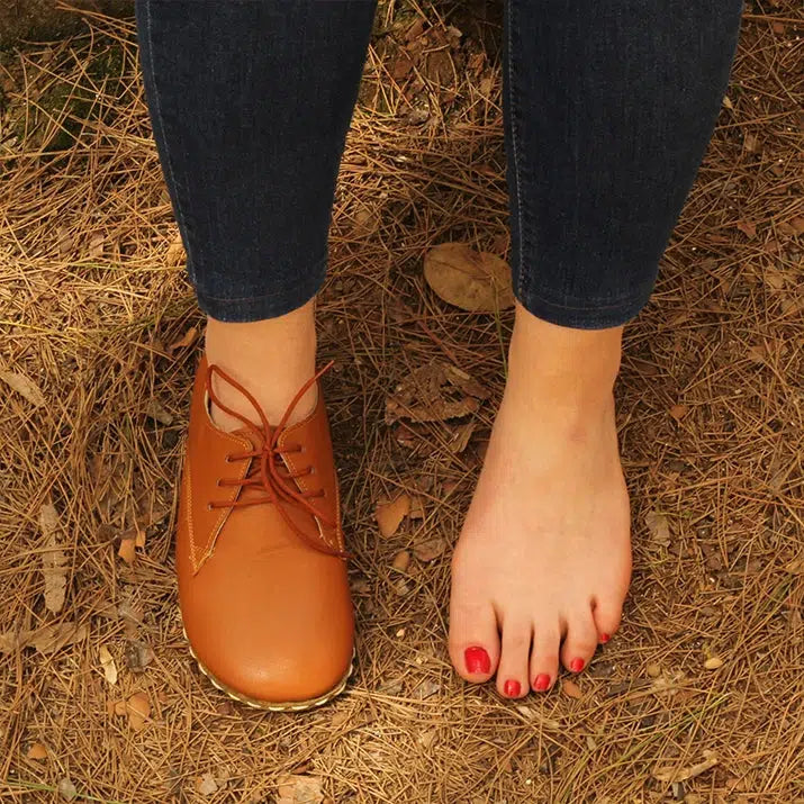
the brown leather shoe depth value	79.6 centimetres.
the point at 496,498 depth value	80.8 centimetres.
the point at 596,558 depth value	81.3 centimetres.
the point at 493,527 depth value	80.8 centimetres.
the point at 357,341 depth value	89.2 centimetres.
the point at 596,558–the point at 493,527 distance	6.1 centimetres.
